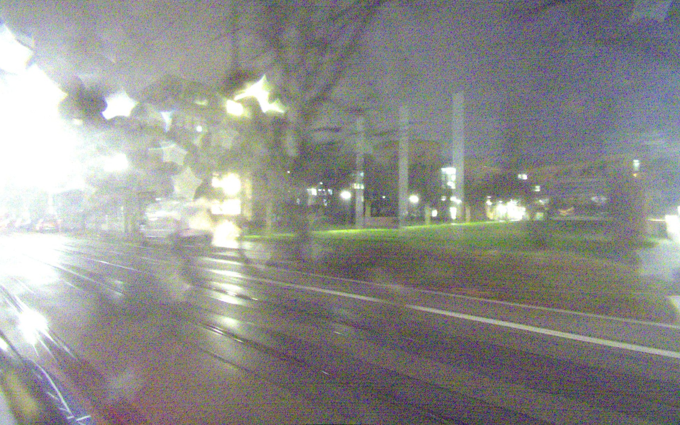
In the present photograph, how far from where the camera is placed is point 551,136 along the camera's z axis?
83.9 ft

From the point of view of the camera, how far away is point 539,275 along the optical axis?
24.0 ft

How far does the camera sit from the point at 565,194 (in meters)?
13.8

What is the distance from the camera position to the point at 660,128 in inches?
487

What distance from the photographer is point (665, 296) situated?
607 centimetres

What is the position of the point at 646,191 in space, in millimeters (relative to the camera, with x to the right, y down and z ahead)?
(9176, -571, 10386)

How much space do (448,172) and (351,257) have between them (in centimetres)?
3919

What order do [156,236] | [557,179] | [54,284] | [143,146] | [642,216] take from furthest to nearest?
[143,146], [156,236], [557,179], [642,216], [54,284]

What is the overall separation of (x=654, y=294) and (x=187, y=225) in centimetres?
1735

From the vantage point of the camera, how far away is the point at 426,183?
41390 millimetres

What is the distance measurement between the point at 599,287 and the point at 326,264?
679 cm

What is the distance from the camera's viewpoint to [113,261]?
13264mm

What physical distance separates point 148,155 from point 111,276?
52.8 m

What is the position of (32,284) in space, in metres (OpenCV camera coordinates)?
(-7.02, 1.65, 8.19)

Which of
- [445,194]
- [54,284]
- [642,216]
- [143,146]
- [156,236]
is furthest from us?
[143,146]

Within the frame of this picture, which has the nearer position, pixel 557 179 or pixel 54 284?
pixel 54 284

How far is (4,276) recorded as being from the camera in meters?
9.37

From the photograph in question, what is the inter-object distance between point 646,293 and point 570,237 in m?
16.5

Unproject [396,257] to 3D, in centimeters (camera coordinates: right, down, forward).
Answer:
(167, 121, 956)

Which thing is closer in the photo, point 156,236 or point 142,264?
point 142,264

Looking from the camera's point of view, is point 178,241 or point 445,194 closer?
point 178,241

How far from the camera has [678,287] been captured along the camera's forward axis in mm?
6203

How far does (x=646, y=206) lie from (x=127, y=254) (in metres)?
19.6
